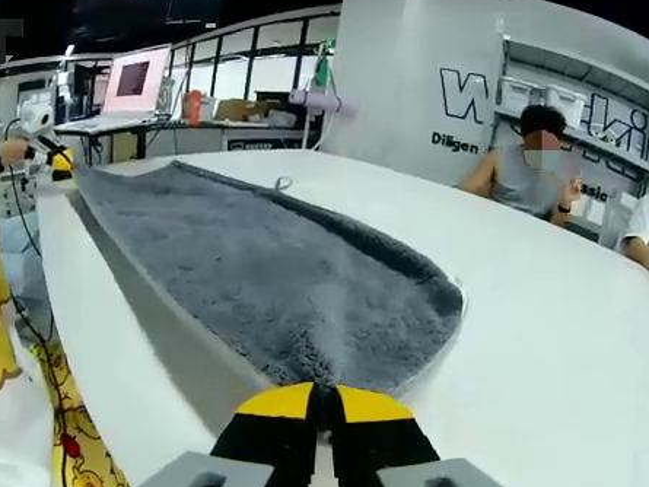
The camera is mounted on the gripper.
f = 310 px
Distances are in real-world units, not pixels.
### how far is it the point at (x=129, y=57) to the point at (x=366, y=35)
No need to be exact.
roughly 294 cm

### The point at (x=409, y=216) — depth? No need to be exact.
About 62 cm.

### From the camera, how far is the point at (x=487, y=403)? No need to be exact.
It's 19 cm away.

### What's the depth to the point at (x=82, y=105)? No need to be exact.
Approximately 274 cm.

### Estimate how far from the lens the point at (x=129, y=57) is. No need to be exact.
Maybe 76 cm.

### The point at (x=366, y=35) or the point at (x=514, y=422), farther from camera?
I think the point at (x=366, y=35).

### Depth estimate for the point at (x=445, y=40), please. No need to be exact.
The point at (x=445, y=40) sits about 255 cm away.

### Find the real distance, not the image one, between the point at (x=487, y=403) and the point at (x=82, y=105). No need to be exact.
Somewhere around 454 cm.

